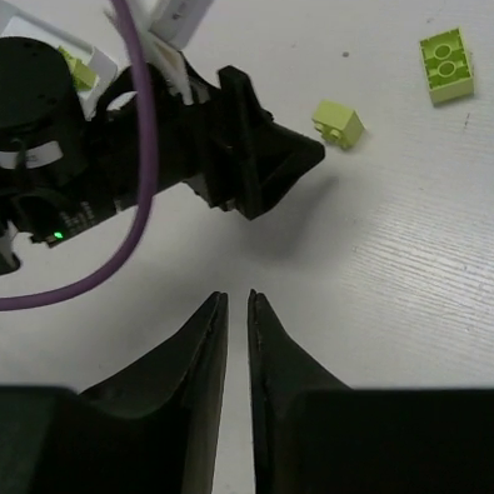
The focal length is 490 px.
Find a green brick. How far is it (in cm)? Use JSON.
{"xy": [447, 56], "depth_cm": 36.9}
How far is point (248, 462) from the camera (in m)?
0.380
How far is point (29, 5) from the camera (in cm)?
68.5
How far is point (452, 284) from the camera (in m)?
0.348
